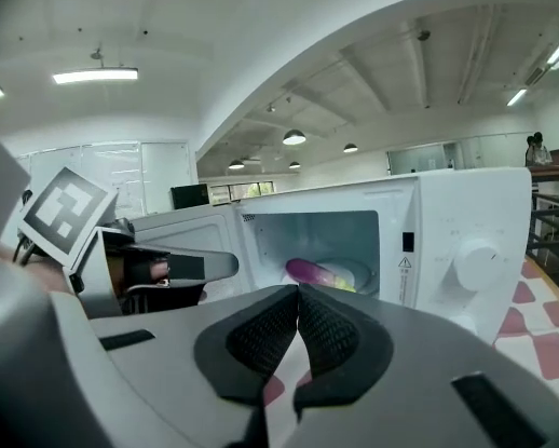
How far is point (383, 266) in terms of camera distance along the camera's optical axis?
0.171m

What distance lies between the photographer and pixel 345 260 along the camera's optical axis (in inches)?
16.96

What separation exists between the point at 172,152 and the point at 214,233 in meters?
3.619

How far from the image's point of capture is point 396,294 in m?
0.165

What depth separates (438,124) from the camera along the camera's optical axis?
297.6 cm

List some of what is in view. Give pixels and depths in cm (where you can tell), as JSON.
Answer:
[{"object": "white microwave", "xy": [465, 243]}, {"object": "purple eggplant", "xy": [313, 272], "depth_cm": 31.4}]

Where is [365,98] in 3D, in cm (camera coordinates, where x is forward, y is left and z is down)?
(339.9, -235.8, -352.2)

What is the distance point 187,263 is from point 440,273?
0.716 ft

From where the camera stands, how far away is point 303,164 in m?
6.557

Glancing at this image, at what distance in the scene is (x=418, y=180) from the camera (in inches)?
4.38

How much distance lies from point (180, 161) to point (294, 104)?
310.9 cm

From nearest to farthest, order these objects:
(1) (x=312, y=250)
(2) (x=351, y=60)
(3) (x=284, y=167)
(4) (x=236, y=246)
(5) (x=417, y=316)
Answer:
1. (5) (x=417, y=316)
2. (4) (x=236, y=246)
3. (1) (x=312, y=250)
4. (2) (x=351, y=60)
5. (3) (x=284, y=167)

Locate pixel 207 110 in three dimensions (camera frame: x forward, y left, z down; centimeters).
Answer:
(234.1, 129.8, -189.9)

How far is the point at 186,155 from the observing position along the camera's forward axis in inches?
121.85

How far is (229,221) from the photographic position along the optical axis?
355 millimetres

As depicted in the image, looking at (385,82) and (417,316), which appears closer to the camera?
(417,316)

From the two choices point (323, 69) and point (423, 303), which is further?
point (323, 69)

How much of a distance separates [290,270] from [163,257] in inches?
10.80
